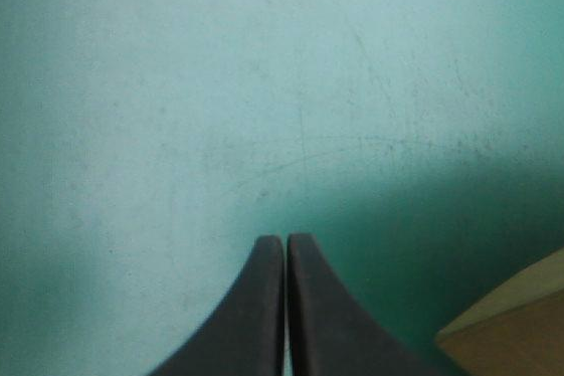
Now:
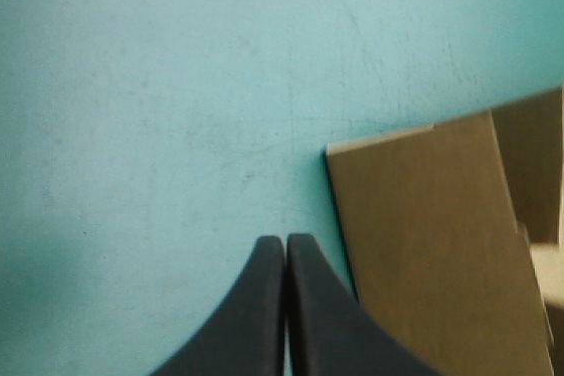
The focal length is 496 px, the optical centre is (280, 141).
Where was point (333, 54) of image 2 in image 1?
[340, 75]
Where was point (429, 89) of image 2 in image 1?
[437, 104]
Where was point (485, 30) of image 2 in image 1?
[490, 45]
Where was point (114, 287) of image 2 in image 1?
[138, 302]
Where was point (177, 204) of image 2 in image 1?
[196, 222]
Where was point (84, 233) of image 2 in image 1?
[110, 252]
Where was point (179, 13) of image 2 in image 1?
[193, 43]
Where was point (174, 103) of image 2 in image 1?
[190, 127]
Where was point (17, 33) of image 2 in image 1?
[46, 69]
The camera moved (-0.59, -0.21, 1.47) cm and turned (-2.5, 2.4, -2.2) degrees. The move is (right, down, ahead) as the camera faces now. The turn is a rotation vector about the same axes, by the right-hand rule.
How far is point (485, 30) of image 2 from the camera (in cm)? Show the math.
In image 1: (490, 45)
Lens distortion: small
With the camera's turn undone = (490, 45) rotated by (2.5, -2.4, 2.2) degrees = (472, 32)
Parallax in x = 472 - 485 = -13 px
Pixels from centre = 472 - 280 = 192 px
Depth = (focal length * move right - pixels from centre * move ahead) / parallax = (496 * (-0.59) - 192 * 1.47) / (-13) = (-292.64 - 282.24) / (-13) = -574.88 / (-13) = 44.2 cm
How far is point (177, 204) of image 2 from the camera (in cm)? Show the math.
In image 1: (196, 222)
Lens distortion: small
With the camera's turn undone = (196, 222) rotated by (2.5, -2.4, 2.2) degrees = (172, 197)
Parallax in y = 197 - 204 = -7 px, too small to triangulate
Depth by eye ≈ 27.1 cm
